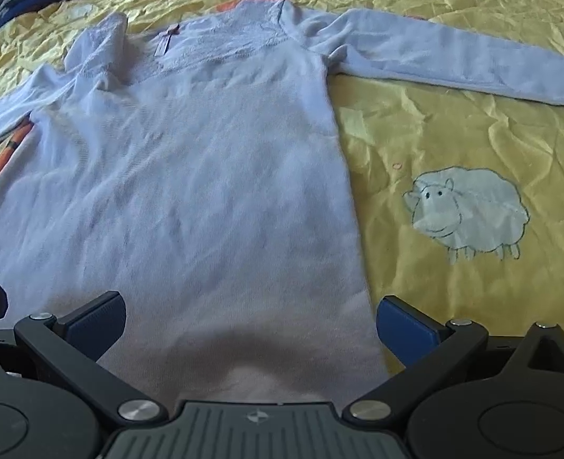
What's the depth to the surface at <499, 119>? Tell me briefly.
The depth is 24.6 cm.
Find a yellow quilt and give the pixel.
<498, 102>
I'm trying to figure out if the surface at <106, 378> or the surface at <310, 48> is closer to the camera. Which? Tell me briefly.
Looks like the surface at <106, 378>.
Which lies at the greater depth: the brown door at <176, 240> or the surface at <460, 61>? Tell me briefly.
This image doesn't seem to have a brown door in it.
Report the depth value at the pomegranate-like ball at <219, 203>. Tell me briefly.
I don't see the pomegranate-like ball anywhere in the frame.
